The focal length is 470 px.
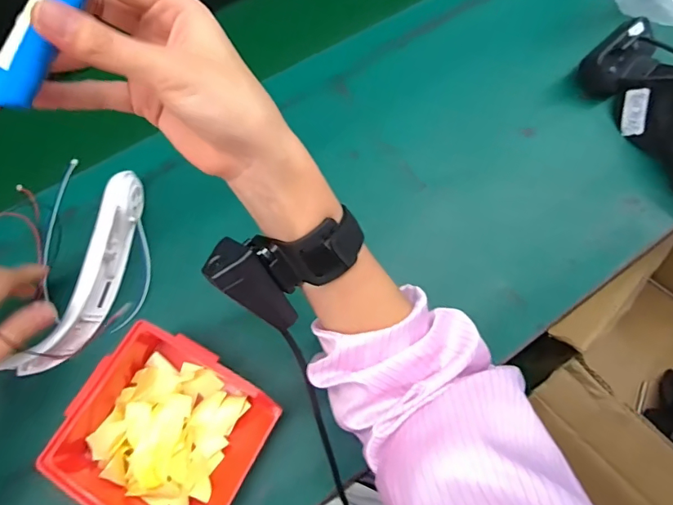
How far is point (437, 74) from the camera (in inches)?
22.57

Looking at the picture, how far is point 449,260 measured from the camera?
515 mm

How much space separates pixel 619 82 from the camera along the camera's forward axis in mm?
544

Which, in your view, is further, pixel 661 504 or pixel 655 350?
pixel 655 350

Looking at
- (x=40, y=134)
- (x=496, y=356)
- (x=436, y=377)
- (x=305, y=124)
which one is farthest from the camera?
(x=40, y=134)

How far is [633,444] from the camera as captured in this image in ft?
1.859

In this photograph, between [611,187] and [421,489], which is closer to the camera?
[421,489]

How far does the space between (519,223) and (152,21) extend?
16.64 inches

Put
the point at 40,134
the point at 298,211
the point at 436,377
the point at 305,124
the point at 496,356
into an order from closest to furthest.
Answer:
the point at 298,211, the point at 436,377, the point at 496,356, the point at 305,124, the point at 40,134

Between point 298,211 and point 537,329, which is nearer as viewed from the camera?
point 298,211

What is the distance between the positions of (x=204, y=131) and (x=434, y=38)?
448mm

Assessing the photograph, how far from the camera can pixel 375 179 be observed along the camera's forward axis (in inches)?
20.94

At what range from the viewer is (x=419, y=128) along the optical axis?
0.553 m

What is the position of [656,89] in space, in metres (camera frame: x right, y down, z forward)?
(0.350, -0.183, 0.528)

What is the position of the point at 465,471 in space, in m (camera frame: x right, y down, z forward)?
(0.070, 0.119, 0.278)

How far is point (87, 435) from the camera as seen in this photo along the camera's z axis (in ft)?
1.240

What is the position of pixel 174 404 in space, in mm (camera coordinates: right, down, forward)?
(-136, 123, 391)

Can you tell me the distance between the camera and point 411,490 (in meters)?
0.279

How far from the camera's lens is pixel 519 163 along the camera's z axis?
54.6 centimetres

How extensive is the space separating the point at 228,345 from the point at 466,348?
0.215 m

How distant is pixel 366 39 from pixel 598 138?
0.963 ft

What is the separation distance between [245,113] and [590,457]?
56.5cm

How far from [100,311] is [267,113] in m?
0.294
